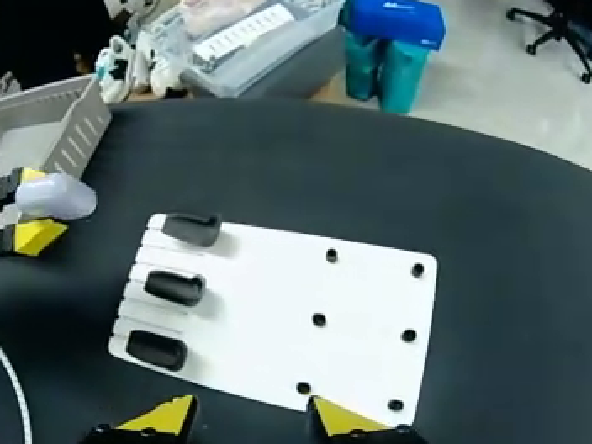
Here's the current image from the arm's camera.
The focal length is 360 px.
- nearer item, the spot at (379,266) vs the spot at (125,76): spot at (379,266)
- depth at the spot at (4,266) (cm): 37.7
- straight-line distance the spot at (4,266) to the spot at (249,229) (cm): 37.0
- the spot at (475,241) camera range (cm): 32.8
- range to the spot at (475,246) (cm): 32.6
